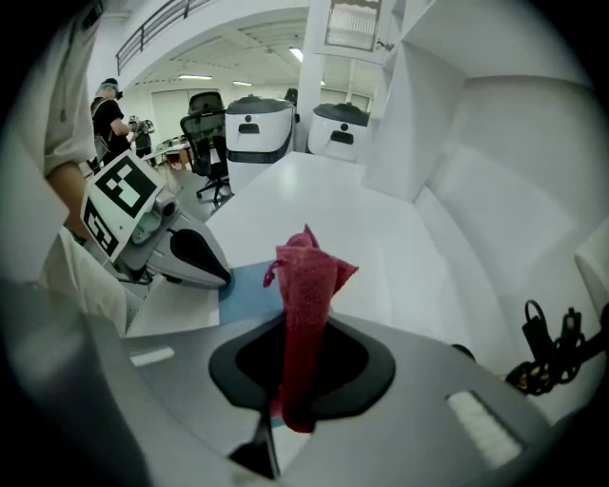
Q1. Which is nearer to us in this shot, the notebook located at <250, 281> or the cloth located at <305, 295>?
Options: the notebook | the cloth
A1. the cloth

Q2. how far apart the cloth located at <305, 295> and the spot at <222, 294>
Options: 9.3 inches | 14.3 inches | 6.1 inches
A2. 6.1 inches

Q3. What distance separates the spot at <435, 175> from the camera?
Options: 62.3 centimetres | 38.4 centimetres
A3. 38.4 centimetres

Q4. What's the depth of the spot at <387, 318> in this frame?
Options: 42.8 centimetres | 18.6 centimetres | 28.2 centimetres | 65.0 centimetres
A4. 18.6 centimetres

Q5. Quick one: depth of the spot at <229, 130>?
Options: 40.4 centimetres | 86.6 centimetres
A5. 86.6 centimetres

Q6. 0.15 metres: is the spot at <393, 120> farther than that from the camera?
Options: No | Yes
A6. Yes

